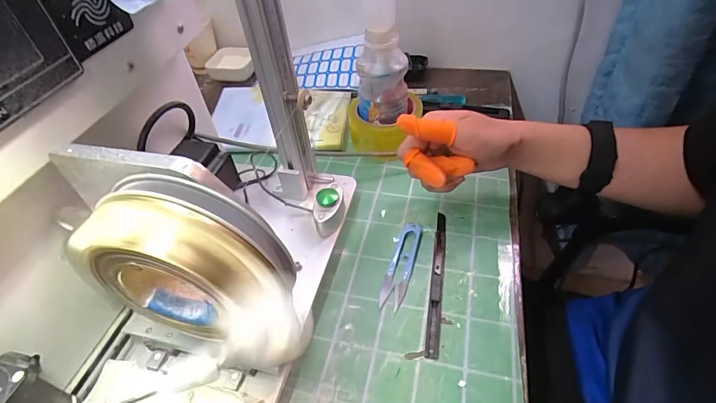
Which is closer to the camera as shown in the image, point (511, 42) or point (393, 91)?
point (393, 91)

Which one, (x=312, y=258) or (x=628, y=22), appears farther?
(x=628, y=22)

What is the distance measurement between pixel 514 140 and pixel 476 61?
0.33m

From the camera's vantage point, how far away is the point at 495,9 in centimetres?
59.1

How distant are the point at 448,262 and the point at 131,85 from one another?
324 millimetres

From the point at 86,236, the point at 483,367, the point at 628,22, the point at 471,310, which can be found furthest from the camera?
the point at 628,22

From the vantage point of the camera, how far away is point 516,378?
0.32m

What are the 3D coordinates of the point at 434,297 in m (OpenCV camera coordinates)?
(0.072, 0.090, 0.372)

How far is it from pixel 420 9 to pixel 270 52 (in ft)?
1.13

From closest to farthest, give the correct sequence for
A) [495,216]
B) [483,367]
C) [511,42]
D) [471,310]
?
[483,367]
[471,310]
[495,216]
[511,42]

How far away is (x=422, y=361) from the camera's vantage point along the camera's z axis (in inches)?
13.21

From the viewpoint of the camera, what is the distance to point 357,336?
1.170ft

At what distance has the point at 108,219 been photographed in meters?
0.20

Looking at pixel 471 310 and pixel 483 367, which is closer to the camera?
pixel 483 367

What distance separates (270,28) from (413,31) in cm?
35.1

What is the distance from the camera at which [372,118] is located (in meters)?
0.50

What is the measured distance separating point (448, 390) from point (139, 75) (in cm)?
35.5

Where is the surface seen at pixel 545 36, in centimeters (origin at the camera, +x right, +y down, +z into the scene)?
(28.8, -25.3, 60.6)

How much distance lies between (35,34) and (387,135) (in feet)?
1.15

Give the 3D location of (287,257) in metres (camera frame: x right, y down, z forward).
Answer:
(-0.041, 0.033, 0.232)

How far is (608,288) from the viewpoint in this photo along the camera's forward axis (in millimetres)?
942

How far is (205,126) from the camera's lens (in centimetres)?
46.3

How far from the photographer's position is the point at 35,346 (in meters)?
0.30
